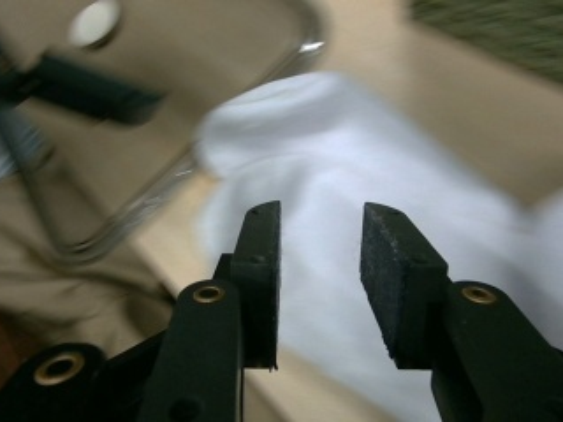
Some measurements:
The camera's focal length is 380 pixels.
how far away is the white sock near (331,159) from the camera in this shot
The depth of the white sock near (331,159) is 181 mm.
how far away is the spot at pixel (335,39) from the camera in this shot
The depth of the spot at pixel (335,39) is 200 mm.
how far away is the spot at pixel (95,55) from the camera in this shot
The depth of the spot at pixel (95,55) is 261 mm.
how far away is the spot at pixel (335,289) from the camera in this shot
The depth of the spot at pixel (335,289) is 166 mm.
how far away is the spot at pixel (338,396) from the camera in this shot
The depth of the spot at pixel (338,396) is 155 mm.
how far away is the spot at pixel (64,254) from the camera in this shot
The depth of the spot at pixel (64,254) is 217 mm.
